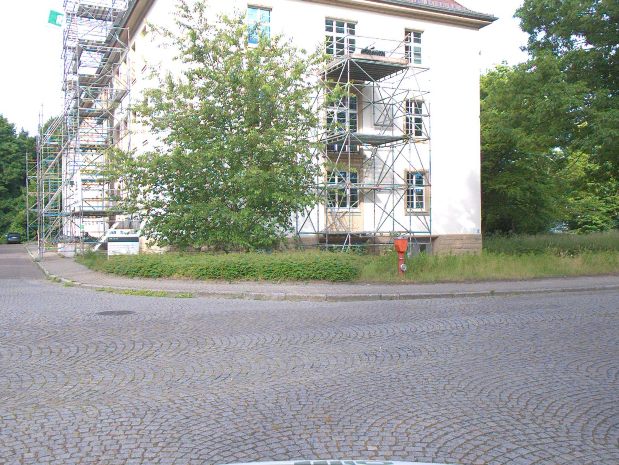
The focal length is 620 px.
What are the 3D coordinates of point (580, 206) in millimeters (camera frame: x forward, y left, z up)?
(58517, -25435, 2350)

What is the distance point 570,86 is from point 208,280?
13.2 metres

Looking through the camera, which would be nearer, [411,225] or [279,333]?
[279,333]

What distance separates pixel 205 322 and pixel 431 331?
3687 millimetres

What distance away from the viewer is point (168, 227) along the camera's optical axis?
21132mm

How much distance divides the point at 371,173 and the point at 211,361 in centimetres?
2410

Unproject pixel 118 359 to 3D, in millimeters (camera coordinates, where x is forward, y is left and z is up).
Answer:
(7434, 2275, -1430)

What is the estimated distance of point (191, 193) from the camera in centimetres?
2174

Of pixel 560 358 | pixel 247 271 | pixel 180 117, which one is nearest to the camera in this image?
pixel 560 358

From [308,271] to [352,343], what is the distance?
886 centimetres

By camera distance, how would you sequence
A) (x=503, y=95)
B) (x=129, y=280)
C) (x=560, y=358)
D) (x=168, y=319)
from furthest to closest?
(x=503, y=95), (x=129, y=280), (x=168, y=319), (x=560, y=358)

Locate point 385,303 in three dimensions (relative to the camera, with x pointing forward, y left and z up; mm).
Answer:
(12862, -1572, -1396)

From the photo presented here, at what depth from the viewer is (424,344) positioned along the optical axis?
8.19m

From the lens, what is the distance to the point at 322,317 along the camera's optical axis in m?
10.5

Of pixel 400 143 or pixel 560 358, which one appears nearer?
pixel 560 358

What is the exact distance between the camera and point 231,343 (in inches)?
327

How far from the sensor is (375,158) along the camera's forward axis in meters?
30.8

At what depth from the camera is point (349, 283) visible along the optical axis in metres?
16.9

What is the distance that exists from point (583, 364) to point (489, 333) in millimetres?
2126

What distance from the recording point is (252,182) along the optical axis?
20485 millimetres

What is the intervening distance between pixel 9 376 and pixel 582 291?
12.6m

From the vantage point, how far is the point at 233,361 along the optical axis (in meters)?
7.30

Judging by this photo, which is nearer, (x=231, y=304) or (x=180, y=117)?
(x=231, y=304)
